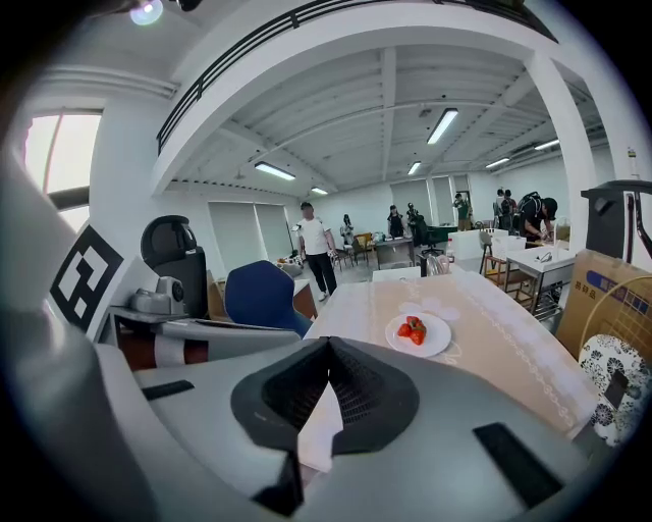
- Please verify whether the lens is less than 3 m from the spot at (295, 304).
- yep
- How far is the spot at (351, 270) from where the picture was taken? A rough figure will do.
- Maybe 4.0 m.
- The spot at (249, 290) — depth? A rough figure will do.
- 0.8 m from the camera.
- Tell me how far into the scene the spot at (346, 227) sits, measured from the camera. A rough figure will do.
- I'd say 4.9 m.
